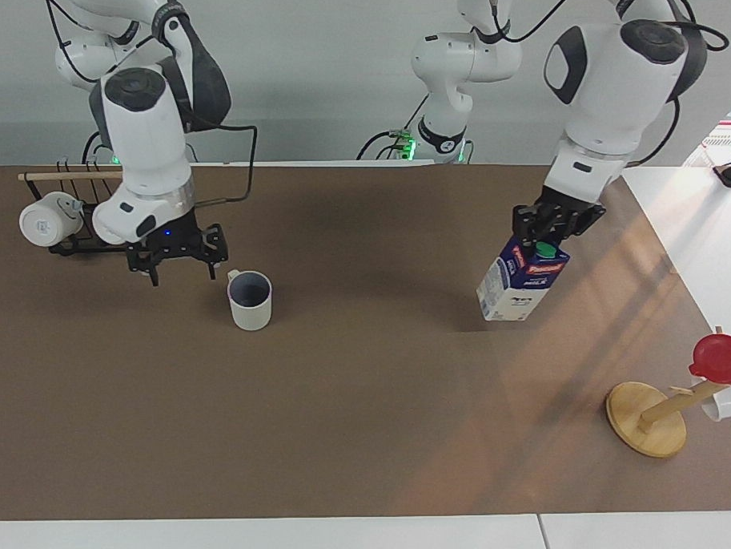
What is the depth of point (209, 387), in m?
0.904
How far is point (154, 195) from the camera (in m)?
0.621
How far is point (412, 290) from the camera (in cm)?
103.9
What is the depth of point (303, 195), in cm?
119.4
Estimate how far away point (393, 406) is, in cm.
89.1
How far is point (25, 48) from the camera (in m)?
1.612
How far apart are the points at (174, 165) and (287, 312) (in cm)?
47.2
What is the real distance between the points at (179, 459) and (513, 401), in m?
0.604
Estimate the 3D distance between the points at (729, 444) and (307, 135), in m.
1.545
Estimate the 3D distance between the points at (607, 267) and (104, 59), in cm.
119.4
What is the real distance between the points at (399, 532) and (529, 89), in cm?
166.4
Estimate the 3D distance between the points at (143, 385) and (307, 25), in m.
1.253
